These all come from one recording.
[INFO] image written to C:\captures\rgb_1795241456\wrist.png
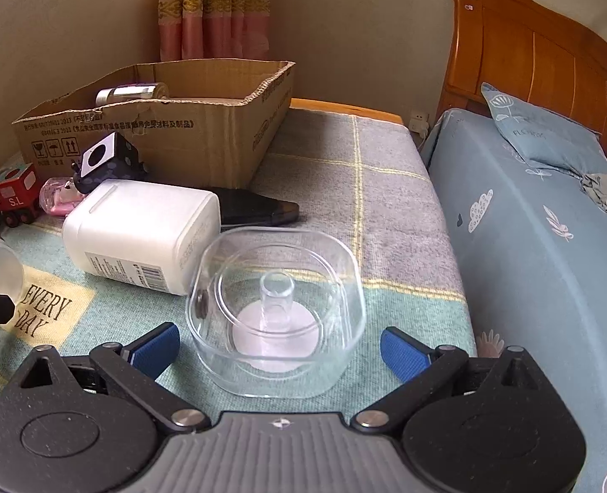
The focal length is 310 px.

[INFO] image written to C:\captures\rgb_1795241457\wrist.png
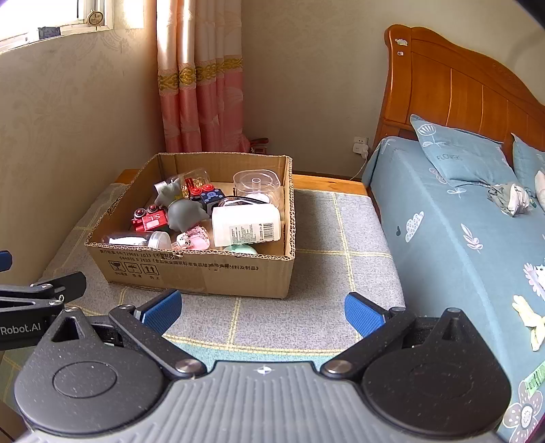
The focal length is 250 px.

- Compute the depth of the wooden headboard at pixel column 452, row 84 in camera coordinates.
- approximately 85.7 cm
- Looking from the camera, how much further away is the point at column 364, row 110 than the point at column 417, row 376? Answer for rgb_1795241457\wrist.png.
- approximately 113.3 cm
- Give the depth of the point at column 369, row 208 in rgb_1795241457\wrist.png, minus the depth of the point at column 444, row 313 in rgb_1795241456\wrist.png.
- 27.6 cm
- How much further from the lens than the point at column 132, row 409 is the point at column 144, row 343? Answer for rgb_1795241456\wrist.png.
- approximately 4.5 cm
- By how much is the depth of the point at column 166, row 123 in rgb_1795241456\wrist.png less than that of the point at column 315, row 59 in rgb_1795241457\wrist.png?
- 82.6 cm
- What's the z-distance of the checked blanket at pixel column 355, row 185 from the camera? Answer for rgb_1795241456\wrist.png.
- approximately 27.1 cm
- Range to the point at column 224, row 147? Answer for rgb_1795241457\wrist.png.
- approximately 102.4 cm
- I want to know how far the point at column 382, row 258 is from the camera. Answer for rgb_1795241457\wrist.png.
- approximately 35.8 cm
